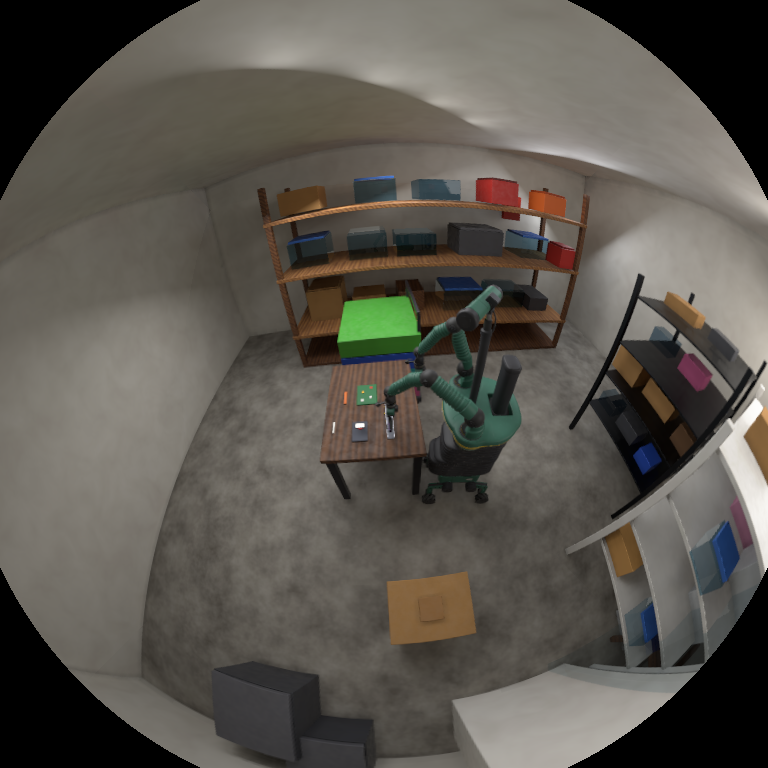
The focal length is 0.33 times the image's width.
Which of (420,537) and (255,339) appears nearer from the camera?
(420,537)

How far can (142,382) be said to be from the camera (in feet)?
6.155

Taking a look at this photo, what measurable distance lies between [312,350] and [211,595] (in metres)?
3.425

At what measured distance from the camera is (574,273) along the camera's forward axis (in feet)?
8.643

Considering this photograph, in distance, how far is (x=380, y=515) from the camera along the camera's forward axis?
1.965 metres

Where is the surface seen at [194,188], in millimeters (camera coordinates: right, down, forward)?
(-2780, -2868, 2234)

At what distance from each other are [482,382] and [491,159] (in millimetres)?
3617

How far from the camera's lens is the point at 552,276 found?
3.854m

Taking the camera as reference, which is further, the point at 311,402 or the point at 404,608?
the point at 311,402

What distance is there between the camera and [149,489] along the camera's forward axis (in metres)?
1.736

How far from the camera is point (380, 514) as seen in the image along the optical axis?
1.972m

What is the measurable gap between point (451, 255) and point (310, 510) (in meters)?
3.248

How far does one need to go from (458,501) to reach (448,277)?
3.064m

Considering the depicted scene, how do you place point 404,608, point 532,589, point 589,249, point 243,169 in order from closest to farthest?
point 404,608, point 532,589, point 243,169, point 589,249

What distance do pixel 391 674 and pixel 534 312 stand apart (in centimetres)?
451.1

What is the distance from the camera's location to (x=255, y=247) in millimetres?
3362

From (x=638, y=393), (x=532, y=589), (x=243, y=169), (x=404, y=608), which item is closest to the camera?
(x=404, y=608)

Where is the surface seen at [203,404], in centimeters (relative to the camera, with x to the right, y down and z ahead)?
(-253.4, 28.8, 298.0)

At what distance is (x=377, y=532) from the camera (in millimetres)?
1852

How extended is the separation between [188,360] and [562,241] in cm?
629.9

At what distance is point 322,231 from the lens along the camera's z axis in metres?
3.054

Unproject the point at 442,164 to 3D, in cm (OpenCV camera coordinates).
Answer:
(84.4, -316.5, 268.0)
